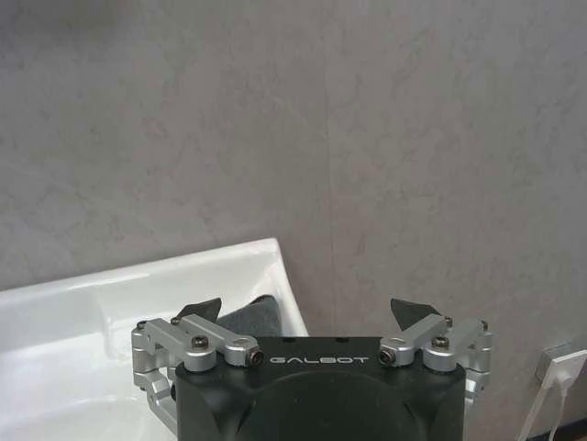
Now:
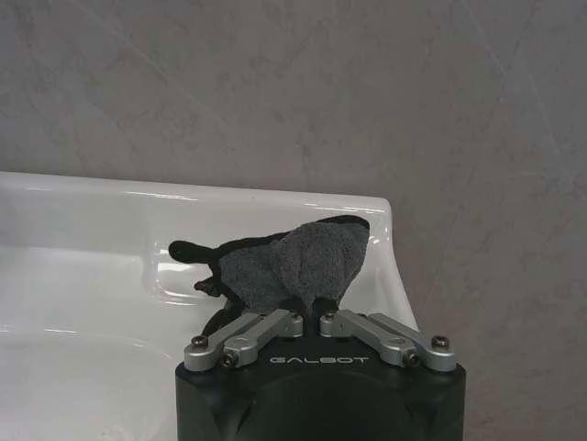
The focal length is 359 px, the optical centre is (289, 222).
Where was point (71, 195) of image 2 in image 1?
[30, 301]
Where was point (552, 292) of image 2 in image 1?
[422, 267]
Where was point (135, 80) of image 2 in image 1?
[63, 204]
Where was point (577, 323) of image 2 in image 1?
[448, 284]
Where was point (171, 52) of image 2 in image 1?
[86, 179]
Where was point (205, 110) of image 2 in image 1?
[123, 211]
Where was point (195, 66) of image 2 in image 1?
[107, 183]
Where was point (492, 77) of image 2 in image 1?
[318, 140]
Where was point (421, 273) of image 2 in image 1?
[323, 281]
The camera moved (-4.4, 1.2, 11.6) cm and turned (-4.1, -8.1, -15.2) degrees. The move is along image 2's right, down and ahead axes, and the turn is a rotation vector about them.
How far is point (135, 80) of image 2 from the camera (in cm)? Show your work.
Same point in image 1: (63, 204)
Lens distortion: small
Corrected for the turn = (63, 204) rotated by (4.1, 8.1, 15.2) degrees = (141, 132)
Parallax in y = 132 − 80 = 52 px
Pixels from centre = 132 − 222 = -90 px
Depth = (focal length × move down − pixels from centre × move ahead) / parallax = (359 × 1.2 − (-90) × 11.6) / 52 = (430.8 − (-1044)) / 52 = 1474.8 / 52 = 28.4 cm
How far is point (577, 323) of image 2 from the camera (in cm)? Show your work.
Same point in image 1: (448, 284)
Lens distortion: small
Corrected for the turn = (448, 284) rotated by (4.1, 8.1, 15.2) degrees = (489, 310)
Parallax in x = 489 − 577 = -88 px
Pixels from centre = 489 − 289 = 200 px
Depth = (focal length × move right − pixels from centre × move ahead) / parallax = (359 × (-4.4) − 200 × 11.6) / (-88) = (-1579.6 − 2320) / (-88) = -3899.6 / (-88) = 44.3 cm
